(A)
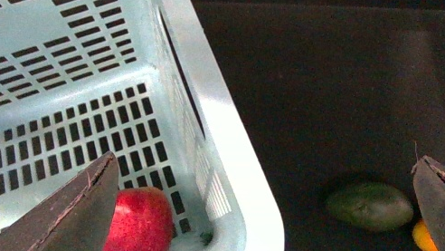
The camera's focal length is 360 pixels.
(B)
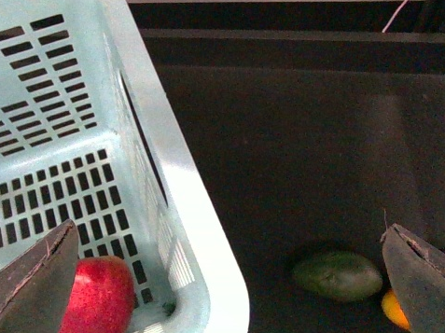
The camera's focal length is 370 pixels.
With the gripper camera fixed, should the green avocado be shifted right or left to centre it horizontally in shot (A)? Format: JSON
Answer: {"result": "left"}
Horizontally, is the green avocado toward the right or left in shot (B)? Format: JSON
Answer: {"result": "right"}
